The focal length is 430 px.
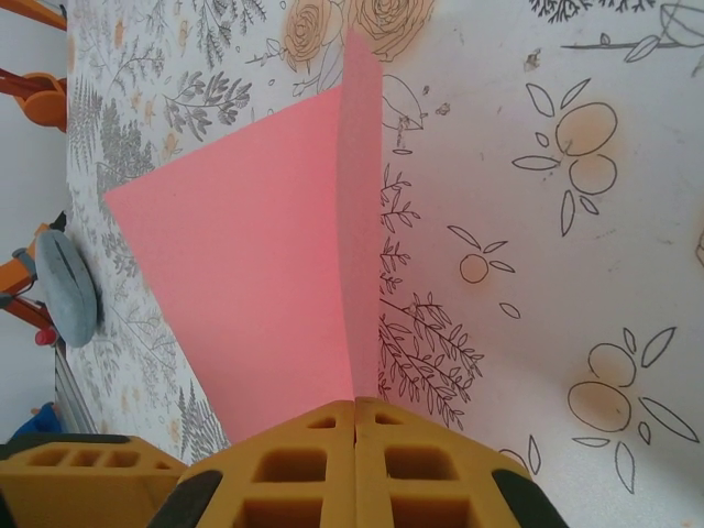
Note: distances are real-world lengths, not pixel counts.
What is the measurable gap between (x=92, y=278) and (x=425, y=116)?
420 mm

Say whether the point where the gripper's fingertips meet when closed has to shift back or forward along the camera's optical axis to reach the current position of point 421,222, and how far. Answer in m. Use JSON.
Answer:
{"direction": "forward", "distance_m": 0.036}

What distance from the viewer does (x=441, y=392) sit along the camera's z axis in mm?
127

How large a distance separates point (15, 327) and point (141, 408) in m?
0.377

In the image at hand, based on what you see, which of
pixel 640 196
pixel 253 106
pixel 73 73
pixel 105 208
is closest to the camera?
pixel 640 196

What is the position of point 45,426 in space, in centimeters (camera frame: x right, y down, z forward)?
(-42.6, 22.6, 59.5)

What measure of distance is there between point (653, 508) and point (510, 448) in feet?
0.102

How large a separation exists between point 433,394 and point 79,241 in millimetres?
471

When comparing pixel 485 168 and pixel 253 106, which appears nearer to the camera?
pixel 485 168

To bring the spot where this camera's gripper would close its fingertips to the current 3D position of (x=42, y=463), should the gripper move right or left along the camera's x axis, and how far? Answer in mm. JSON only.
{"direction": "left", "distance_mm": 104}

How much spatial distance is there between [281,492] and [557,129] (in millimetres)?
93

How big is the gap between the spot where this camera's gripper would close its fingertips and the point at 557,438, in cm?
5.0

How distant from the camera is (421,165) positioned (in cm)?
12.8

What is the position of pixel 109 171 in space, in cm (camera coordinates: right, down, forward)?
(-20.9, -7.9, 37.0)

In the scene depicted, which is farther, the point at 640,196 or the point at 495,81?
the point at 495,81

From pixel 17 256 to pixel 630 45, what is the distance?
2.206 feet

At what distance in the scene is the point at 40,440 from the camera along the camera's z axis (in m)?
0.155

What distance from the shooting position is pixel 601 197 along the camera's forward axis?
0.093 m

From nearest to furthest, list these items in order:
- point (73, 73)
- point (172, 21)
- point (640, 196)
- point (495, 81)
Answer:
point (640, 196) < point (495, 81) < point (172, 21) < point (73, 73)

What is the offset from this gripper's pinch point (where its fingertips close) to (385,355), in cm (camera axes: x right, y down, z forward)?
(1.0, -0.4, 4.9)

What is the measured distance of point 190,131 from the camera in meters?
0.244

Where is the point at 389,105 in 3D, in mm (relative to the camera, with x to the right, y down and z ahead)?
(12, -50, 136)

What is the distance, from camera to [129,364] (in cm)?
35.4

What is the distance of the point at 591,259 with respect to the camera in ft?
0.312

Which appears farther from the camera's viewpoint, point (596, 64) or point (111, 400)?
point (111, 400)

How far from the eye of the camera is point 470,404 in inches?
4.71

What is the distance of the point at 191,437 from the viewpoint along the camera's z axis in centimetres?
26.6
